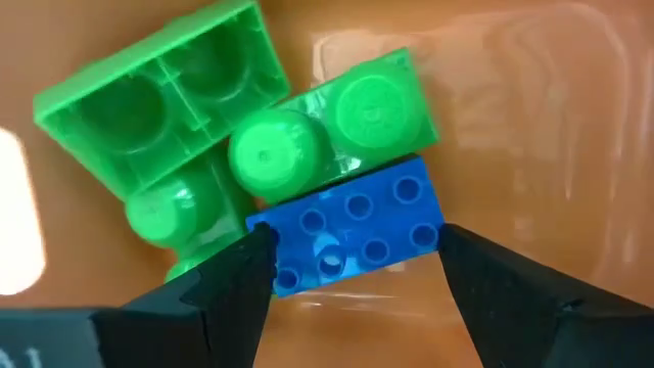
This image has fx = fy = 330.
1. which is deeper pixel x=504, y=47 or pixel x=339, y=301
Pixel x=339, y=301
2. pixel x=207, y=325 or the blue brick at x=352, y=230 nearer to camera
Pixel x=207, y=325
3. is pixel x=368, y=317 further away than 91 millimeters from cam
Yes
4. Work out how far the blue brick at x=352, y=230 is from pixel x=382, y=134.
Approx. 31 millimeters
5. Judge whether pixel x=314, y=336 lies more than 50 millimeters away from the camera.
Yes
6. From this vantage point, how far off is pixel x=382, y=134?
Approx. 85 millimeters
7. How far does the camera sit from pixel x=465, y=90?
Approx. 108 millimeters
8. Could you tell me how far apart pixel x=314, y=336 and pixel x=504, y=47 really are?
Approx. 126 millimeters
